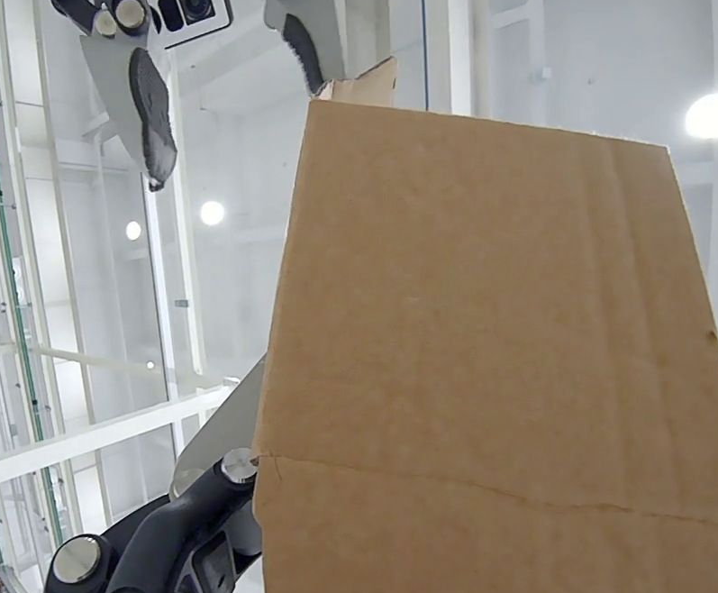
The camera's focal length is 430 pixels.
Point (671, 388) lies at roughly 0.07 m from the camera.
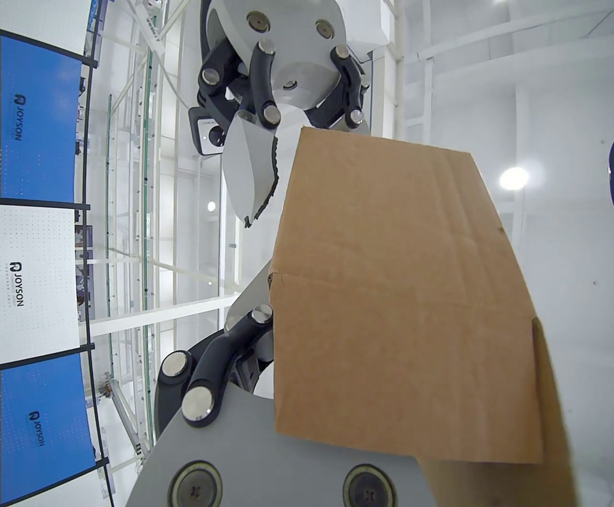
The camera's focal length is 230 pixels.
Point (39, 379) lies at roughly 1.87 m from the camera.
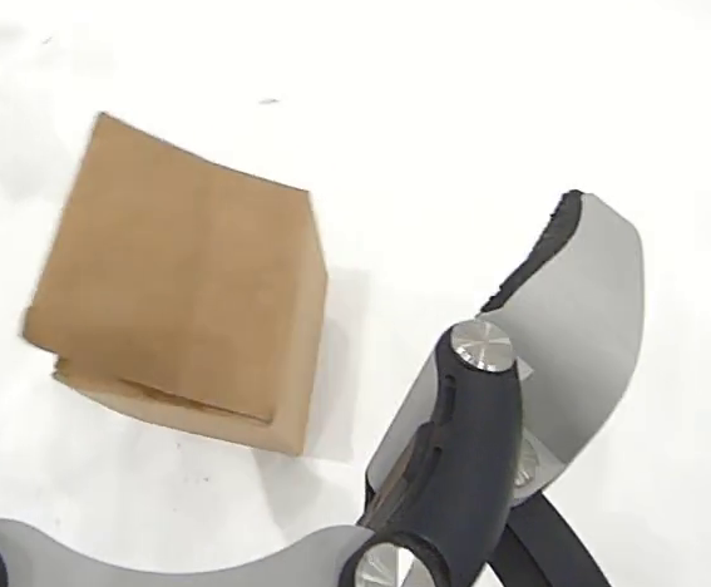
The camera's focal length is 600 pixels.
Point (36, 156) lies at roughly 0.33 m from the camera.
